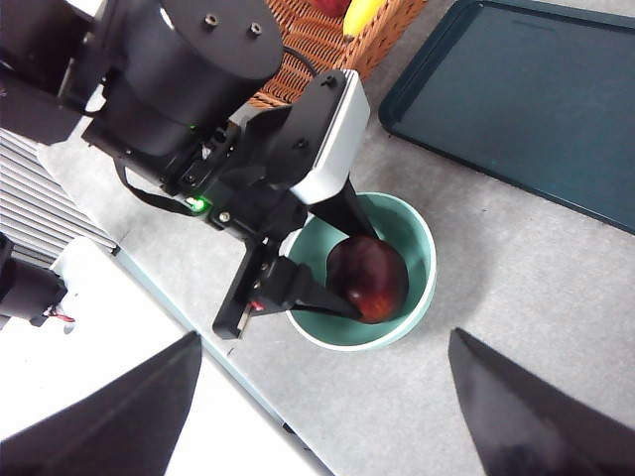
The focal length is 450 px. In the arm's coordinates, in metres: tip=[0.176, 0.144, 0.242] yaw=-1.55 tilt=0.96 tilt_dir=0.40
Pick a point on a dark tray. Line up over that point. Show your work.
Dark tray: pixel (517, 89)
Going straight down, the gripper lands at: (477, 426)
Offset right in the image ≈ 0.072 m
Offset up in the image ≈ 0.255 m
Image right, in the arm's axes = (cos(yaw), sin(yaw)) = (cos(-1.55), sin(-1.55)) = (0.021, -1.000)
Image up, in the arm's axes = (-sin(yaw), cos(yaw)) = (1.000, 0.021)
Move = offset right × image right + offset up × image up = 0.072 × (0.021, -1.000) + 0.255 × (1.000, 0.021) = (0.257, -0.067) m
Goal = tip + move = (0.176, 0.144) + (0.257, -0.067) = (0.433, 0.077) m
Length of the move = √(0.257² + (-0.067)²) = 0.266 m
Lined up before the move (within 0.02 m)? 0.266 ≥ 0.02, so no
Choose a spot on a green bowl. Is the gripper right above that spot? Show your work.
Green bowl: pixel (400, 225)
Going straight down, the gripper lands at: (477, 426)
Offset right in the image ≈ -0.028 m
Offset up in the image ≈ 0.137 m
Image right, in the arm's axes = (cos(yaw), sin(yaw)) = (cos(-1.55), sin(-1.55)) = (0.021, -1.000)
Image up, in the arm's axes = (-sin(yaw), cos(yaw)) = (1.000, 0.021)
Move = offset right × image right + offset up × image up = -0.028 × (0.021, -1.000) + 0.137 × (1.000, 0.021) = (0.136, 0.031) m
Goal = tip + move = (0.176, 0.144) + (0.136, 0.031) = (0.312, 0.175) m
Length of the move = √(0.136² + 0.031²) = 0.139 m
Lined up (within 0.02 m)? 0.139 ≥ 0.02, so no
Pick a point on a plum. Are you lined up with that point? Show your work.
Plum: pixel (367, 273)
Going straight down, the gripper lands at: (477, 426)
Offset right in the image ≈ -0.042 m
Offset up in the image ≈ 0.086 m
Image right, in the arm's axes = (cos(yaw), sin(yaw)) = (cos(-1.55), sin(-1.55)) = (0.021, -1.000)
Image up, in the arm's axes = (-sin(yaw), cos(yaw)) = (1.000, 0.021)
Move = offset right × image right + offset up × image up = -0.042 × (0.021, -1.000) + 0.086 × (1.000, 0.021) = (0.085, 0.044) m
Goal = tip + move = (0.176, 0.144) + (0.085, 0.044) = (0.261, 0.188) m
Length of the move = √(0.085² + 0.044²) = 0.096 m
Lined up (within 0.02 m)? 0.096 ≥ 0.02, so no
